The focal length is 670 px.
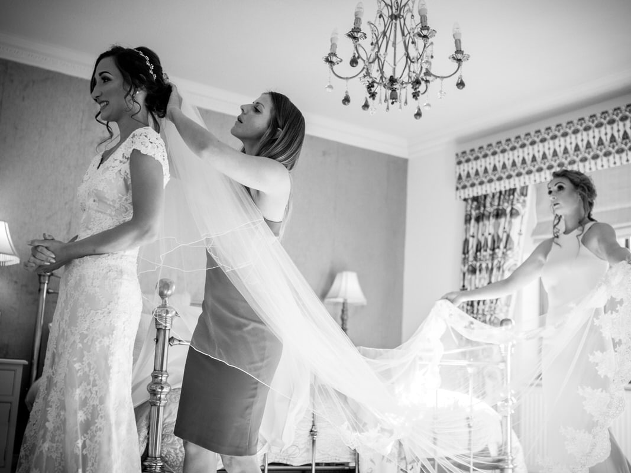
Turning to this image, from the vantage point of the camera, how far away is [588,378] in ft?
9.53

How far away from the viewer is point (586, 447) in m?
2.79

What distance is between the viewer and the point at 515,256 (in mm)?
5575

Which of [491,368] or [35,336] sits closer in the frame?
[491,368]

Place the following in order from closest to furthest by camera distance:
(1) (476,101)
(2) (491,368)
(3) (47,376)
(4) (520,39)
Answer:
(3) (47,376)
(2) (491,368)
(4) (520,39)
(1) (476,101)

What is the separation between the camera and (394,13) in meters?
3.84

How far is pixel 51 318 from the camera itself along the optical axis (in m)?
4.85

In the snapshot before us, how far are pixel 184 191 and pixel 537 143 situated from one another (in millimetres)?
4309

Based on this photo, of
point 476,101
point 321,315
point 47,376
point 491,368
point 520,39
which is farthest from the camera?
point 476,101

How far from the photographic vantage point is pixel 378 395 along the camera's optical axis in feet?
7.10

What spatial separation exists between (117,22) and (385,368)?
319 cm

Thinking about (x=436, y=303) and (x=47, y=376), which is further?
(x=436, y=303)

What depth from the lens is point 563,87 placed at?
5275 millimetres

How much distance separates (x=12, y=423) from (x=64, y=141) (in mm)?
2119

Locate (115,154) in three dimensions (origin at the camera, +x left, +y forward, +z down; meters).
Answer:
(0.53, 1.78, -0.22)

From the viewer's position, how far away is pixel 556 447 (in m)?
2.90

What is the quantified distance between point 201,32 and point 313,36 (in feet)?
2.58

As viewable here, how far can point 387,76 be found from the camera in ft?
15.8

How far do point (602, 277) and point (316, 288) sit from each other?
131 inches

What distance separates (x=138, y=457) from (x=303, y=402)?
21.6 inches

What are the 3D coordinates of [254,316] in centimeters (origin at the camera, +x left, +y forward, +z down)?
(17, 183, 22)

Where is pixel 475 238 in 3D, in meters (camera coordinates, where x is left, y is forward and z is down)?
(-1.43, 5.95, 0.02)

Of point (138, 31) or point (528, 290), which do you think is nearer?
point (138, 31)
